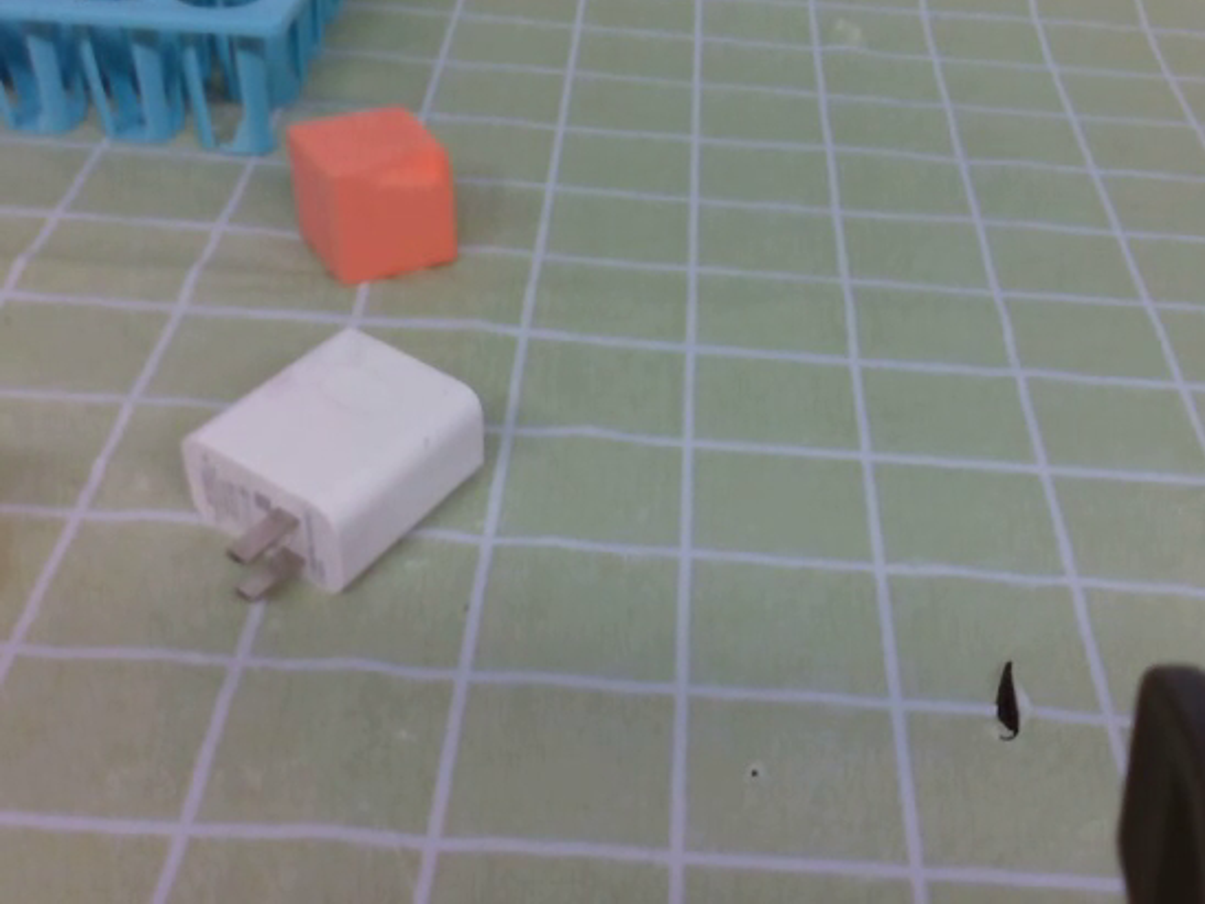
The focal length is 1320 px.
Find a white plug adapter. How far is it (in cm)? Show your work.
Position in the image: (335, 454)
Edge pixels: (235, 533), (456, 380)
Apparent size = √((456 − 235)² + (533 − 380)²) = 269 px
Actual size ≈ 6.3 cm
Depth = focal length × actual size / apparent size = 1320 × 6.3 / 269 = 30.9 cm
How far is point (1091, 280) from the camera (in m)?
0.437
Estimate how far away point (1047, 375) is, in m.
0.398
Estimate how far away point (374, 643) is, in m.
0.301
